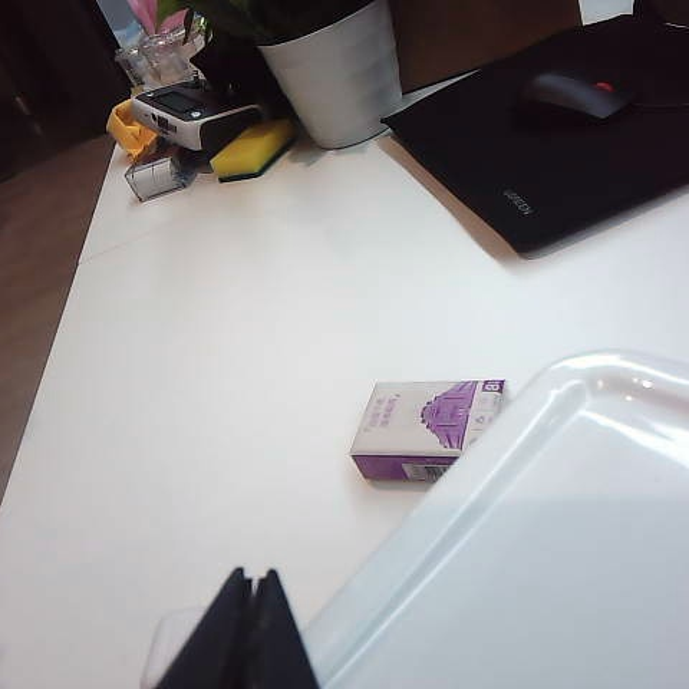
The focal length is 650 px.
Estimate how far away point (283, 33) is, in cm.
71.8
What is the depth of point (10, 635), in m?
0.37
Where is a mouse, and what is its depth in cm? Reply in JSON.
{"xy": [563, 96], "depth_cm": 54.5}
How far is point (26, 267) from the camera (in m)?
3.26
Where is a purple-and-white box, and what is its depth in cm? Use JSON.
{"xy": [416, 429], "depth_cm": 33.6}
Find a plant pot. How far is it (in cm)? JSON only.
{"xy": [336, 72], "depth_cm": 71.6}
